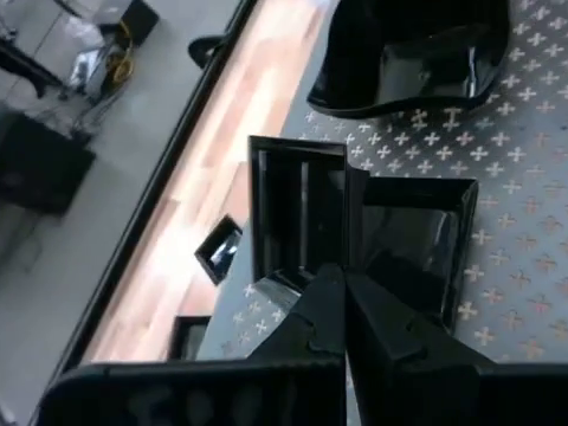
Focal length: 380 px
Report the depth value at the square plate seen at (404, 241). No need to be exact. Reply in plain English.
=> Relative to the camera, the square plate seen at (404, 241) sits at a depth of 17 centimeters.
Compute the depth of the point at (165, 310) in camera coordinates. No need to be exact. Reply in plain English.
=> The camera's distance to the point at (165, 310) comes out to 46 centimeters.
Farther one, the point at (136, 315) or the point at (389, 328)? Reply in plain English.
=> Of the point at (136, 315) and the point at (389, 328), the one farther from the camera is the point at (136, 315).
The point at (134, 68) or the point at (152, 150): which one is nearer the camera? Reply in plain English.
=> Weighing the point at (134, 68) against the point at (152, 150) for camera distance, the nearer is the point at (152, 150).
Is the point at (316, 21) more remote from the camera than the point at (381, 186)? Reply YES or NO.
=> YES
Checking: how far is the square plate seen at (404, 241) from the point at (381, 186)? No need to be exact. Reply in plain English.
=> The actual distance between the square plate seen at (404, 241) and the point at (381, 186) is close to 3 centimeters.
